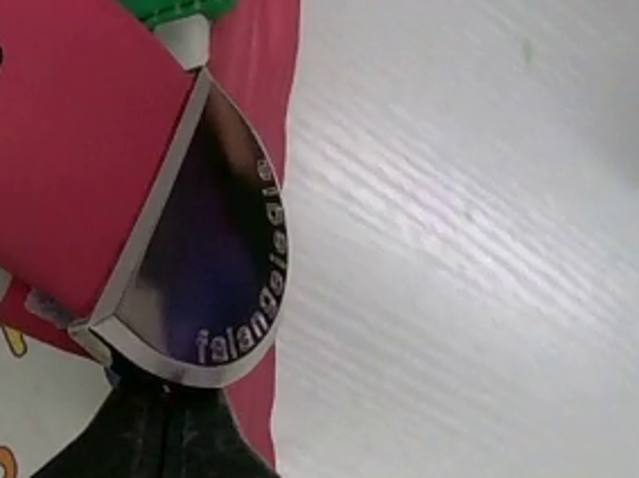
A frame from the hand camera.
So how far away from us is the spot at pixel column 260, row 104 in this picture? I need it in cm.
19.5
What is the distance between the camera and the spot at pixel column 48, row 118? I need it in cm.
11.8
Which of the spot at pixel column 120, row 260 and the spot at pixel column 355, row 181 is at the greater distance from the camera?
spot at pixel column 355, row 181
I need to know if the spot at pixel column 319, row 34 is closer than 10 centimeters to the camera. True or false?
False
